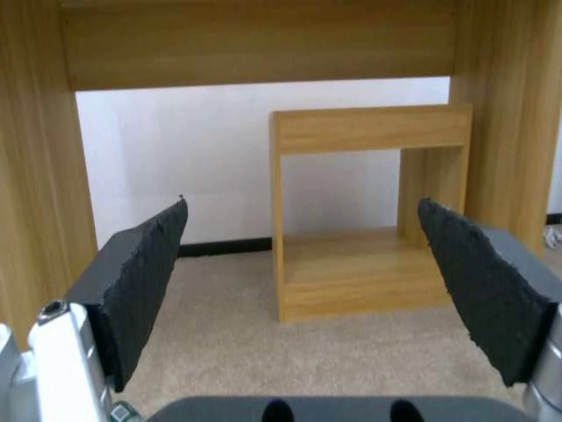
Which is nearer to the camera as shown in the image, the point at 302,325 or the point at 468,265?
the point at 468,265

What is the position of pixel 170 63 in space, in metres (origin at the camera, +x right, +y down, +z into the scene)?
(-0.367, -0.362, 0.942)

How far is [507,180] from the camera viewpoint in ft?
2.69

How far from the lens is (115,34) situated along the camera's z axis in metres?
0.91

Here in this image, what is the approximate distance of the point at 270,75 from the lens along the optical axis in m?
0.98

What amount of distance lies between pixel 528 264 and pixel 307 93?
127.9cm

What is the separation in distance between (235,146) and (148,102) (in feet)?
1.31

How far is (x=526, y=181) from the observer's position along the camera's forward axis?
0.77 metres

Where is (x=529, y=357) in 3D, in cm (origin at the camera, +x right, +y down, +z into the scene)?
(6.6, 2.9, 7.5)

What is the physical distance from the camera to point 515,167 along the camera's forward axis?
2.608ft

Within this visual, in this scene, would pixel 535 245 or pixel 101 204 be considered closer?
pixel 535 245

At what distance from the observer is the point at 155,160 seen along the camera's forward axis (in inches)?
50.85

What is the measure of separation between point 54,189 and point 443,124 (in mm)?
1157

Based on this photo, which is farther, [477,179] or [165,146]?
[165,146]

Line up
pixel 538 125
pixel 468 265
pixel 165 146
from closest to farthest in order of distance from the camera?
pixel 468 265 < pixel 538 125 < pixel 165 146

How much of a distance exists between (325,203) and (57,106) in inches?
41.98

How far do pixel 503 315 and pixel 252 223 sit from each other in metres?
1.31

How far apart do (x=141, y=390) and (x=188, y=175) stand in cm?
76.0

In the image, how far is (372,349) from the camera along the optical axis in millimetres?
800

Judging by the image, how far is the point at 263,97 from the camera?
128.1 centimetres

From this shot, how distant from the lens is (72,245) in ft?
3.00

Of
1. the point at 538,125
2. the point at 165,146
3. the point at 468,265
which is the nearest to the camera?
the point at 468,265

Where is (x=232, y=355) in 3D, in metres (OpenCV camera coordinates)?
(-0.140, 0.310, 0.808)
